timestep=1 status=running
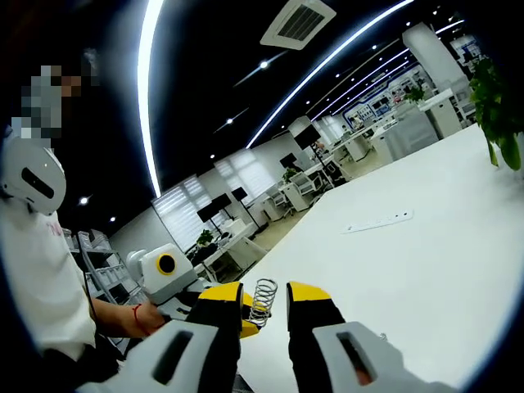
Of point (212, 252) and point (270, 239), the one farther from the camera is point (270, 239).
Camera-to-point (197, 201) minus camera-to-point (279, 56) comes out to 2.26 metres.
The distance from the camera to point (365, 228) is 0.52 metres.
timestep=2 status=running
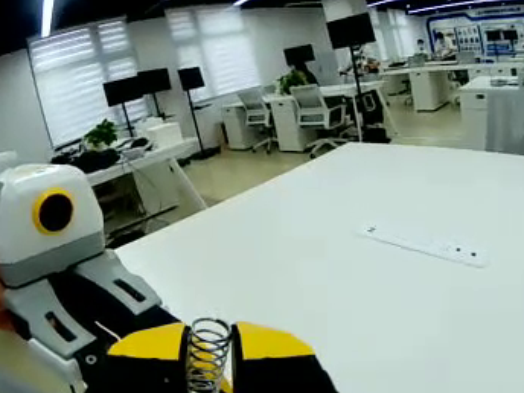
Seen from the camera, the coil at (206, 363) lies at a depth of 0.11 metres.
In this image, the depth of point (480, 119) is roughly 2.10 metres.
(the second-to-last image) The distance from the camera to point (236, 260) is 2.93 metres.
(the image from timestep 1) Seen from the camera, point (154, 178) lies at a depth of 2.99 metres.
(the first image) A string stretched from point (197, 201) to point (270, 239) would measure 2.40 metres.
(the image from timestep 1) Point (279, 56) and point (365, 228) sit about 3.49 metres from each other.
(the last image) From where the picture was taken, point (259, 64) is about 5.54 metres away.
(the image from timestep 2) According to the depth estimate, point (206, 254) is 0.70 metres from the camera.
